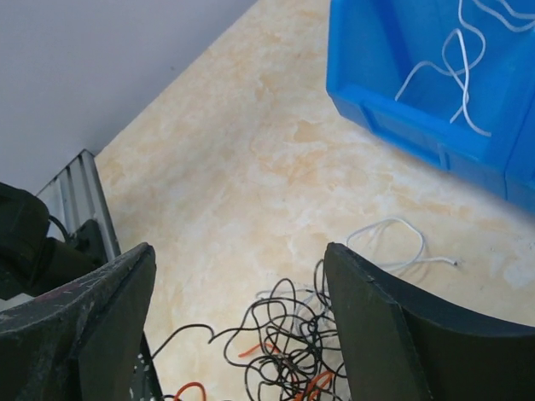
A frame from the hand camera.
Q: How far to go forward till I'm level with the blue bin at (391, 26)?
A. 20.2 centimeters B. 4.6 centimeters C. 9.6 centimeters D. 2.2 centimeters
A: A
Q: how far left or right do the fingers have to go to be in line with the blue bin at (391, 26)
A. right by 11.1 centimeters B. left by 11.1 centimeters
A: A
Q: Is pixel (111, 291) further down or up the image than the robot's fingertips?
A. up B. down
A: B
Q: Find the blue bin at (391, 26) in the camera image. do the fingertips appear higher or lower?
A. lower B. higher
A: A
